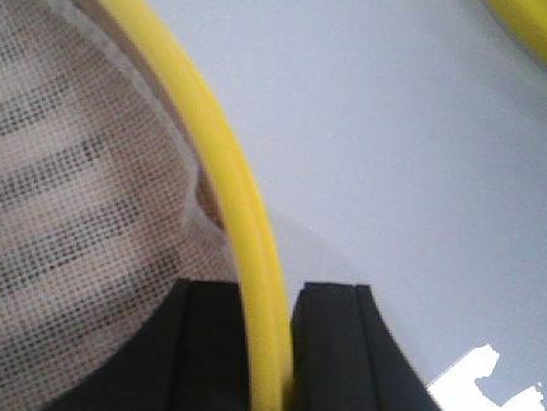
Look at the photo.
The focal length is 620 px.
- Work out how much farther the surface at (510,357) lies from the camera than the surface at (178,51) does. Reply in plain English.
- I'd say 12 cm.
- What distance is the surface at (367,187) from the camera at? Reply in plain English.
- Its depth is about 23 cm.
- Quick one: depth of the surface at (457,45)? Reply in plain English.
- The depth is 25 cm.
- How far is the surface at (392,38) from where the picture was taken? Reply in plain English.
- Maybe 25 cm.
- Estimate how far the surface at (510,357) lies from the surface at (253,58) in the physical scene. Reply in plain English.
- I'd say 14 cm.
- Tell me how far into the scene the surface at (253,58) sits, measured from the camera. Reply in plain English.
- That's 24 cm.
